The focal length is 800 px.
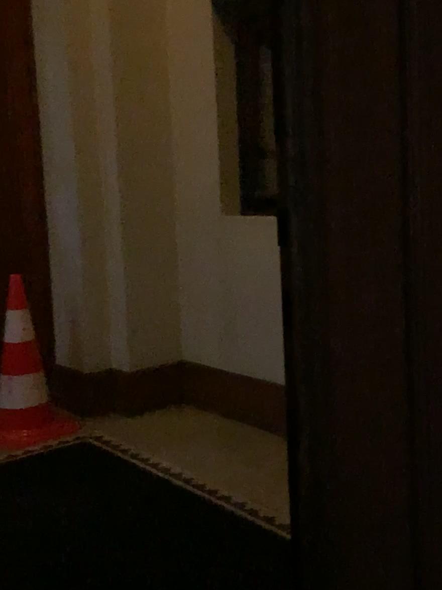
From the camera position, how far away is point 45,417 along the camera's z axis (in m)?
3.82

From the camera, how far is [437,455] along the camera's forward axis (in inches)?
41.7

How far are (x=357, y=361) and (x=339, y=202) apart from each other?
20 centimetres

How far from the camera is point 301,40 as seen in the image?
832 millimetres

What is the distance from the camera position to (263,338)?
11.8ft

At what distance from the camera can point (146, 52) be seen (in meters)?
3.85

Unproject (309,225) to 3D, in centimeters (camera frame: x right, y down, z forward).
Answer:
(9, -7, 86)

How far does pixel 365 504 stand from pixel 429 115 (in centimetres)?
49

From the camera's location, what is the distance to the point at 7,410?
379cm

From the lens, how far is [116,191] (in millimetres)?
3895

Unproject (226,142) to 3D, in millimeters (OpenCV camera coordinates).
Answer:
(24, -721, 3744)

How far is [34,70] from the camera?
4.01 metres

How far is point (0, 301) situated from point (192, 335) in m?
0.98

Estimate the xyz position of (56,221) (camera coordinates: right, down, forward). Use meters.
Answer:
(-0.83, -0.37, 4.02)

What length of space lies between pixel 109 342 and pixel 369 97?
321cm

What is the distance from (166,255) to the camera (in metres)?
4.02
